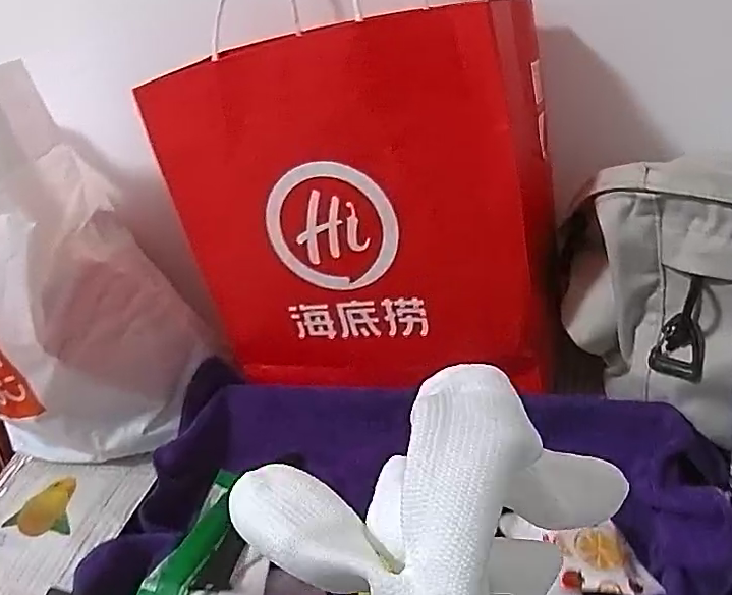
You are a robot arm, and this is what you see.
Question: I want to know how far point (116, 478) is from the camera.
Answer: 0.468 meters.

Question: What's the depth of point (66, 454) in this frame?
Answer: 0.485 meters.

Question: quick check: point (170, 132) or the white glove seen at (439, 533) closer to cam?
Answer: The white glove seen at (439, 533).

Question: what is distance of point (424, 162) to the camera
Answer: 0.341 meters.

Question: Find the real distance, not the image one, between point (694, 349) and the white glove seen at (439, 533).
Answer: 0.281 meters.

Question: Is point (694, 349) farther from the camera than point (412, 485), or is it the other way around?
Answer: Point (694, 349).

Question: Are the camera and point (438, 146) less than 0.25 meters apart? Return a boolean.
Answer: False

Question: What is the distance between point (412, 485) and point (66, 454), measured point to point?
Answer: 0.465 meters.

